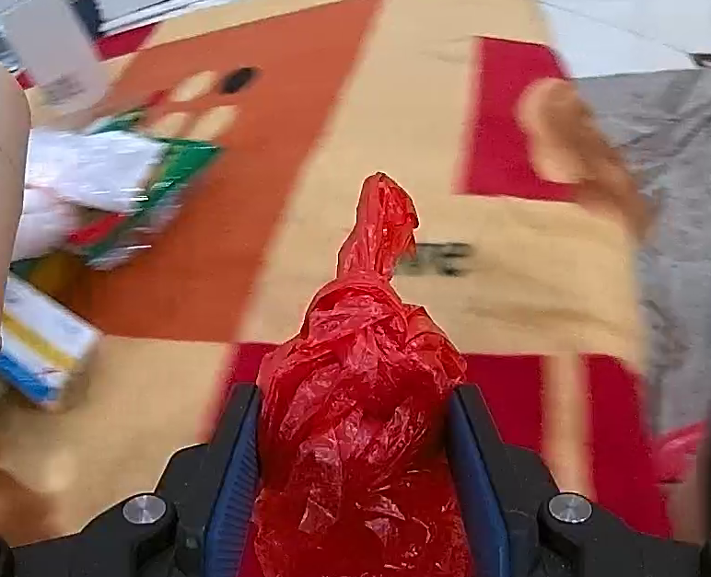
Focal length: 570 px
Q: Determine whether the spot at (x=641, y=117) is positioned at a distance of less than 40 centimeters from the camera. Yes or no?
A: no
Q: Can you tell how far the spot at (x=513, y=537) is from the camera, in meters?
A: About 0.074 meters from the camera.
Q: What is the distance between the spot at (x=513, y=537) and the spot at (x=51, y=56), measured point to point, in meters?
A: Around 0.500 meters.
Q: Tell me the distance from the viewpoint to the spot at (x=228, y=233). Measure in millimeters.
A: It's 281 millimeters away.
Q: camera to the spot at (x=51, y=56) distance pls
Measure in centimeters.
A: Estimated at 41.1 centimeters.
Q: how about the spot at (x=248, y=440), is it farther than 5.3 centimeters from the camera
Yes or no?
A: yes
